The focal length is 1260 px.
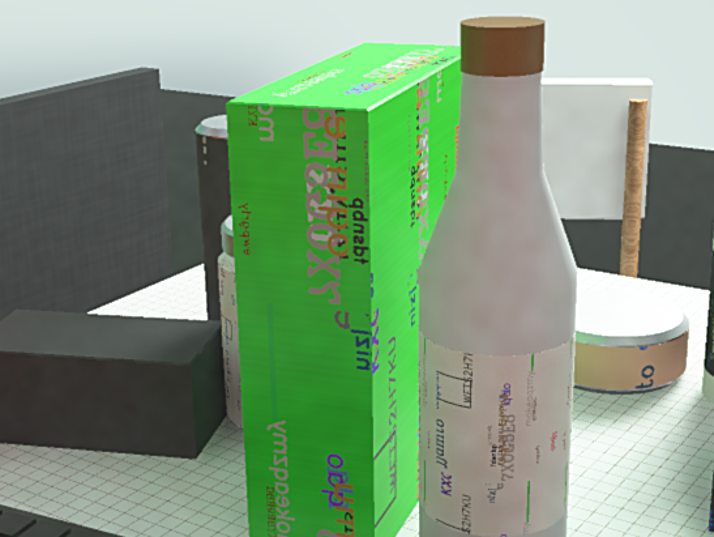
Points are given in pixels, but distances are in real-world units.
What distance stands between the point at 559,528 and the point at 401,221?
0.14 m

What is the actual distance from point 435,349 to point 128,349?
22.0 centimetres

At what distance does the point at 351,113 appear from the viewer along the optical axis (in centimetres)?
47.4

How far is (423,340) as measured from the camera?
47.8 cm

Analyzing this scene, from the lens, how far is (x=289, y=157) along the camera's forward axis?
1.604 ft

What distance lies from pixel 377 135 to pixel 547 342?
10.2 centimetres

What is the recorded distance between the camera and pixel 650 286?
2.848 ft

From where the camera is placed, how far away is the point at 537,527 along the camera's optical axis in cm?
48.4

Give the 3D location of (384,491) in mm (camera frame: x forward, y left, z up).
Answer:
(536, -12, -95)

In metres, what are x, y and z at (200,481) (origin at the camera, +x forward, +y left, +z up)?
(0.612, 0.077, -0.104)

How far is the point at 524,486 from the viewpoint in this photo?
47.6cm

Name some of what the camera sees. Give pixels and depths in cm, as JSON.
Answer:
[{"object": "can", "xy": [628, 342], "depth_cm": 68.7}, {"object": "box", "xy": [337, 289], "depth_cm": 49.9}]

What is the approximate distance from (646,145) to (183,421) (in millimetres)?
1489

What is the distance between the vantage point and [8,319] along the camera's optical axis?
2.230 feet

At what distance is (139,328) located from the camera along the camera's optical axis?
66.3 cm
